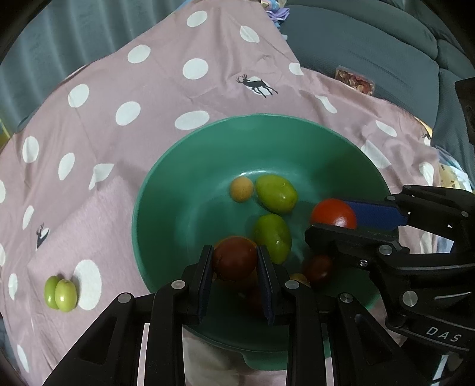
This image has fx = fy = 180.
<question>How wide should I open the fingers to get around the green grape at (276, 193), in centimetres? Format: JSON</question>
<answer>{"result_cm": 4.9}</answer>
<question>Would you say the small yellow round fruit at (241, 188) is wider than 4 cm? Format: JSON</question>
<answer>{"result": false}</answer>
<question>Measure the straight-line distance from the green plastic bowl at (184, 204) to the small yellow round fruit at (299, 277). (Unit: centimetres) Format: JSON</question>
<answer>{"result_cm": 13.2}</answer>
